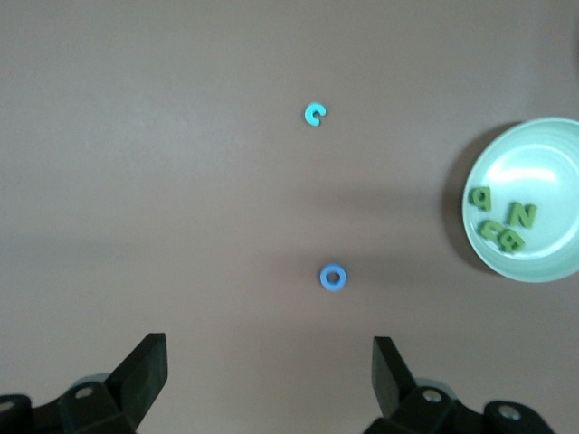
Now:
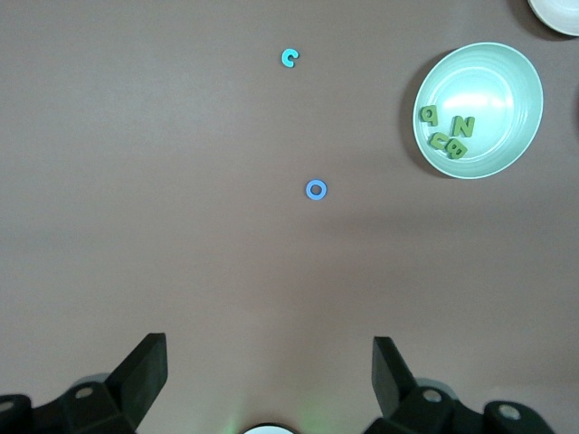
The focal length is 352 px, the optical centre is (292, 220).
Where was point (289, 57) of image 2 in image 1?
[315, 114]
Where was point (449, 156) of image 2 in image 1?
[501, 250]
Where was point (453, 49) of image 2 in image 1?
[516, 122]
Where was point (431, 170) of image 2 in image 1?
[477, 263]
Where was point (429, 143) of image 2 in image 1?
[478, 232]
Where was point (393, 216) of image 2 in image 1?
[427, 316]
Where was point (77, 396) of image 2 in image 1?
on the gripper
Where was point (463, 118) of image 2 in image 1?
[522, 206]
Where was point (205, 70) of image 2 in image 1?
[209, 119]
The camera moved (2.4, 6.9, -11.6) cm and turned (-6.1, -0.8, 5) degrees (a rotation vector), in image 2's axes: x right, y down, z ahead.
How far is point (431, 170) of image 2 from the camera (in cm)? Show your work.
Same point in image 1: (477, 263)
Lens distortion: small
With the camera's turn undone = (477, 263) rotated by (6.1, 0.8, -5) degrees = (484, 209)
Parallax in x = 484 - 431 = 53 px
Pixels from centre = 484 - 292 = 192 px
Depth = (focal length · move right - pixels from centre · move ahead) / parallax = (352 · 2.4 - 192 · (-11.6)) / 53 = (844.8 - (-2227.2)) / 53 = 3072 / 53 = 58.0 cm
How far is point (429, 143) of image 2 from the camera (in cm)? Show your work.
Same point in image 1: (478, 232)
Lens distortion: small
With the camera's turn undone = (478, 232) rotated by (6.1, 0.8, -5) degrees = (484, 178)
Parallax in x = 484 - 429 = 55 px
Pixels from centre = 484 - 292 = 192 px
Depth = (focal length · move right - pixels from centre · move ahead) / parallax = (352 · 2.4 - 192 · (-11.6)) / 55 = (844.8 - (-2227.2)) / 55 = 3072 / 55 = 55.9 cm
